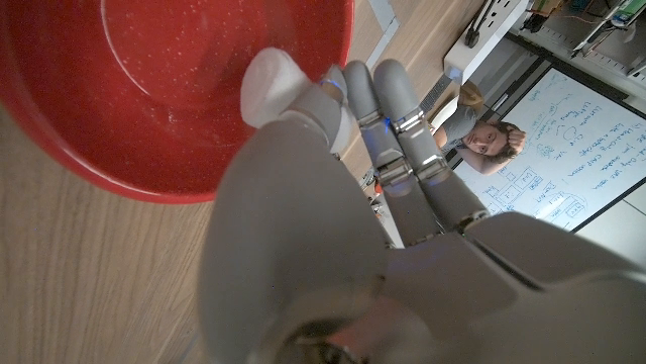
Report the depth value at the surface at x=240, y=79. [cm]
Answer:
~17.3cm
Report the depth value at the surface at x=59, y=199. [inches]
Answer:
~5.8in
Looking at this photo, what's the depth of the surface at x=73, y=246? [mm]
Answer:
~173mm
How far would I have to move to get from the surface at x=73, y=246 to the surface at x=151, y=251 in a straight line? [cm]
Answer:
~6.6cm
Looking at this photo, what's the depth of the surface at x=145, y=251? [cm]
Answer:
~22.9cm
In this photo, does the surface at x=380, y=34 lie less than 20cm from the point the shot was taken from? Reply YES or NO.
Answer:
NO
